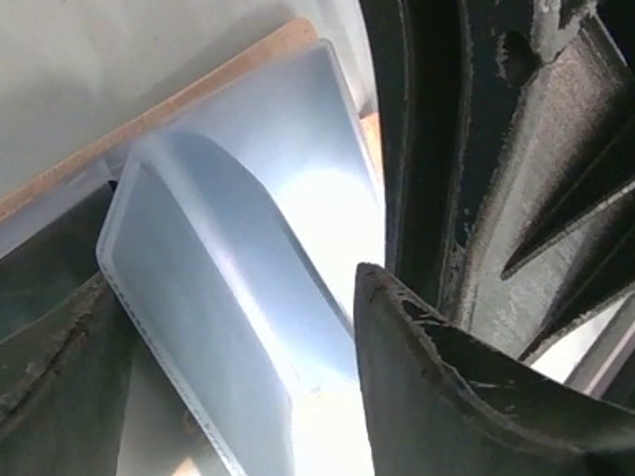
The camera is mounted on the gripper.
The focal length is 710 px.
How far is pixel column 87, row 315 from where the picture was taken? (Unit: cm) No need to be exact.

11 centimeters

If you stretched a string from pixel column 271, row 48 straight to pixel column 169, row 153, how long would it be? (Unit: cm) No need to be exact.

6 centimeters

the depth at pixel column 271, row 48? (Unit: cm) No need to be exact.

21 centimeters

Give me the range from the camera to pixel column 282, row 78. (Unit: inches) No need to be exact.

8 inches

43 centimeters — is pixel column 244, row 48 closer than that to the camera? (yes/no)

yes

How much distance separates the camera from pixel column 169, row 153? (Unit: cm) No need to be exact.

17 centimeters

